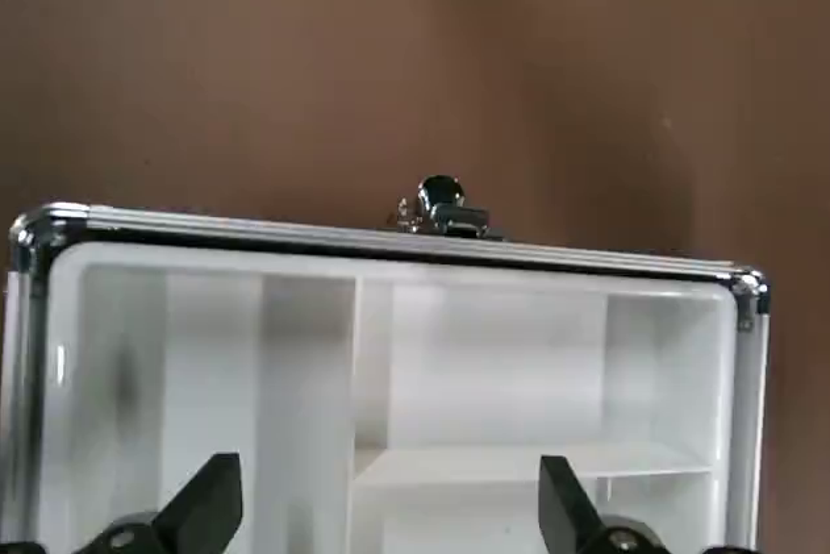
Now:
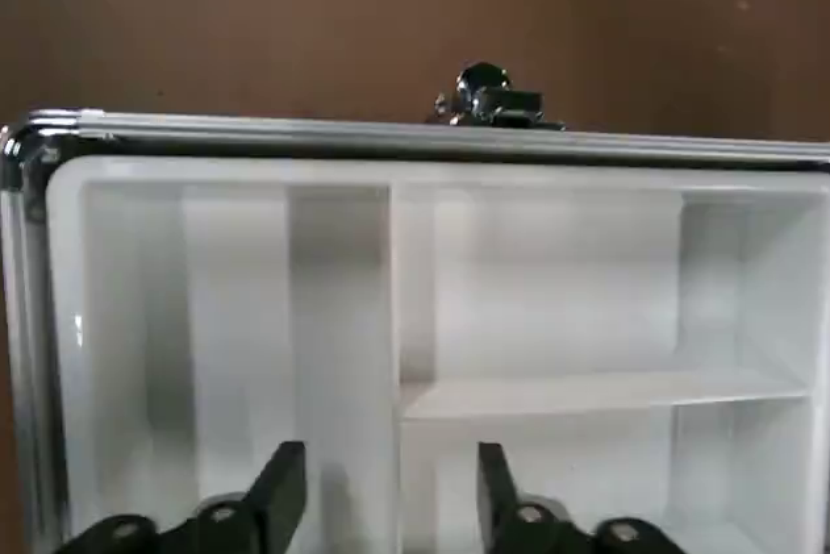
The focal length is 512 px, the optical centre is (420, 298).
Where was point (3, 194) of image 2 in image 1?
[12, 274]
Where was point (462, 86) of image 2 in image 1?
[422, 194]
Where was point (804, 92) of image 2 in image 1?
[718, 199]
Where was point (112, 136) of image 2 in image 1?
[116, 228]
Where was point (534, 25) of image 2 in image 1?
[491, 128]
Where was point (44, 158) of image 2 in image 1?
[52, 243]
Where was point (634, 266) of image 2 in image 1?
[566, 350]
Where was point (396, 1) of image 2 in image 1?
[371, 99]
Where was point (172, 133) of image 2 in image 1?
[169, 228]
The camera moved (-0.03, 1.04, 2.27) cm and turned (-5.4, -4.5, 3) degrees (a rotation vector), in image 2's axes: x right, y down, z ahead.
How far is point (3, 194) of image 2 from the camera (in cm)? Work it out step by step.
Same point in image 1: (12, 274)
Lens distortion: small
With the camera's turn undone = (12, 274) rotated by (5.4, 4.5, -3) degrees = (70, 247)
Disparity in x = 70 - 3 = 67 px
Pixels from centre = 70 - 420 = -350 px
Depth = (focal length * move right - pixels from centre * move ahead) / disparity = (512 * (-0.03) - (-350) * 2.27) / 67 = (-15.36 - (-794.5)) / 67 = 779.14 / 67 = 11.6 cm
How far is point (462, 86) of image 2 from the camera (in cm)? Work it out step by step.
Same point in image 1: (422, 194)
Lens distortion: small
With the camera's turn undone = (422, 194) rotated by (5.4, 4.5, -3) degrees = (456, 141)
Disparity in y = 141 - 86 = 55 px
Pixels from centre = 141 - 298 = -157 px
Depth = (focal length * move down - pixels from centre * move ahead) / disparity = (512 * 1.04 - (-157) * 2.27) / 55 = (532.48 - (-356.39)) / 55 = 888.87 / 55 = 16.2 cm
